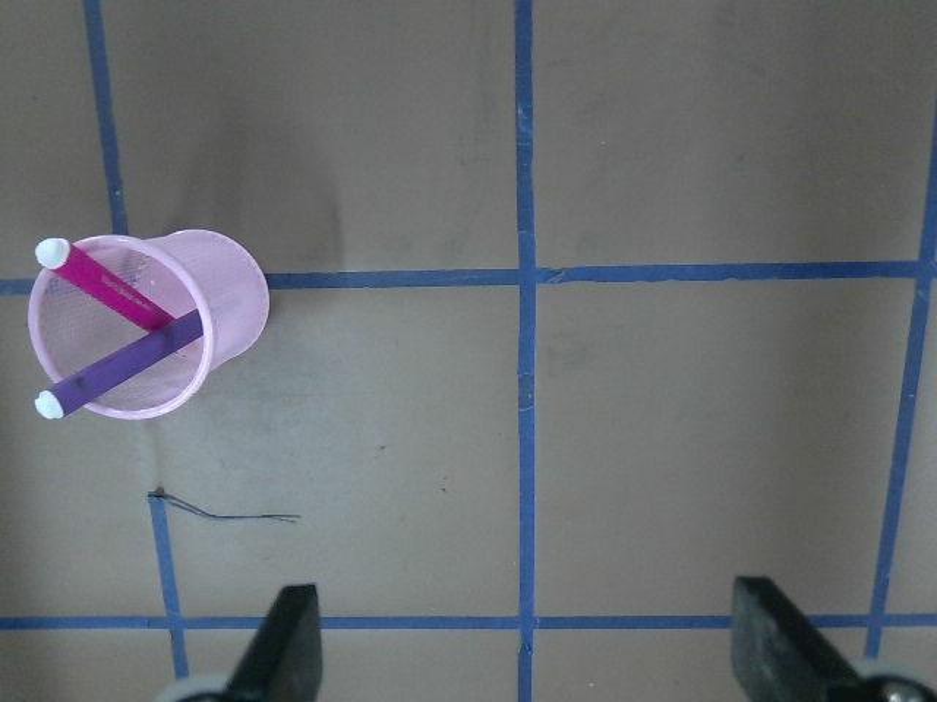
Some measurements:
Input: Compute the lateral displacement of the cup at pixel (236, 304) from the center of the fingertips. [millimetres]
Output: 139 millimetres to the left
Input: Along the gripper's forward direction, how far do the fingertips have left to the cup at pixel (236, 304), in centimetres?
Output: 21.5 centimetres
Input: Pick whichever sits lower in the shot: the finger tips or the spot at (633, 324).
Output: the finger tips
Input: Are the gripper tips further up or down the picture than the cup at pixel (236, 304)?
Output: down
